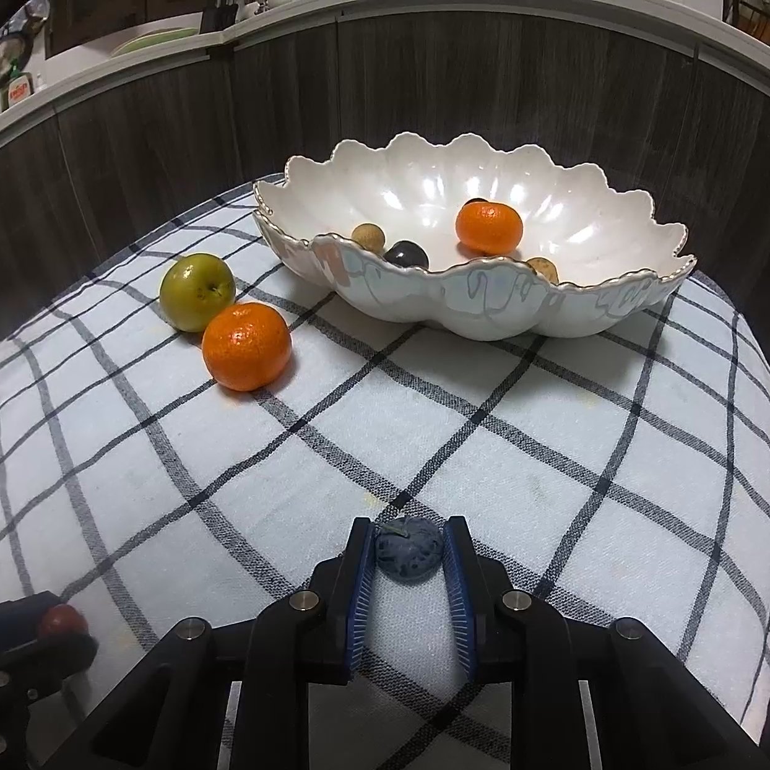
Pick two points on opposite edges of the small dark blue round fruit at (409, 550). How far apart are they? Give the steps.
Physical size ≈ 2.3 cm
Endpoints: (409, 515), (409, 585)
Size in pixels = 585 - 515 = 70 px
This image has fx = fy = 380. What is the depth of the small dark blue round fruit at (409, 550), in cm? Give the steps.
Depth = focal length · physical size / size in pixels = 380 · 2.3 / 70 = 12.5 cm
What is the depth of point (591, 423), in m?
0.164
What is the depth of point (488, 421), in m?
0.165
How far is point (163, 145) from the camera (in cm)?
55.8
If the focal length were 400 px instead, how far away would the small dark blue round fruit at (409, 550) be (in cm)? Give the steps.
Depth = focal length · physical size / size in pixels = 400 · 2.3 / 70 = 13.1 cm
